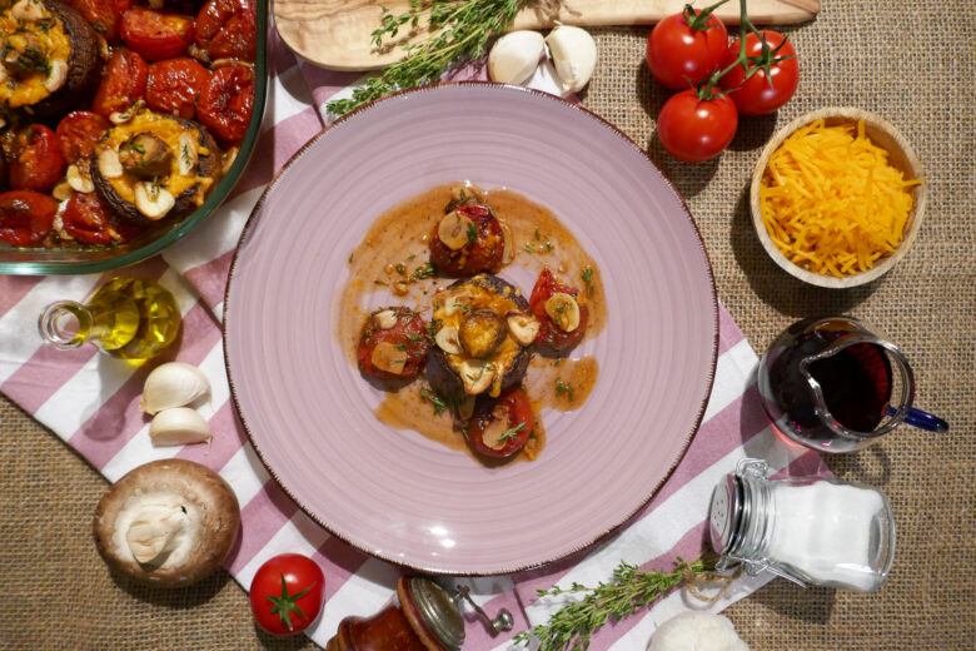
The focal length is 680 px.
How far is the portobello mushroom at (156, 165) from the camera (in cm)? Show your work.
Edge pixels: (89, 165), (222, 165)
Physical span ≈ 7.2 cm
Span in the image = 222 - 89 = 133 px
Distance = focal length · physical span / span in the image = 680 · 7.2 / 133 = 36.8 cm
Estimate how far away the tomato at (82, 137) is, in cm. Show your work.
Edge pixels: (96, 113), (65, 162)
Physical span ≈ 3.2 cm
Span in the image = √((96 - 65)² + (162 - 113)²) = 58 px
Distance = focal length · physical span / span in the image = 680 · 3.2 / 58 = 37.5 cm
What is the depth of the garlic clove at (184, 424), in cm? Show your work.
Edge pixels: (148, 433), (210, 427)
Physical span ≈ 3.5 cm
Span in the image = √((210 - 148)² + (433 - 427)²) = 62 px
Distance = focal length · physical span / span in the image = 680 · 3.5 / 62 = 38.4 cm
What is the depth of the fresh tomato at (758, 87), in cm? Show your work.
Edge pixels: (759, 31), (759, 116)
Physical span ≈ 4.7 cm
Span in the image = 116 - 31 = 85 px
Distance = focal length · physical span / span in the image = 680 · 4.7 / 85 = 37.6 cm
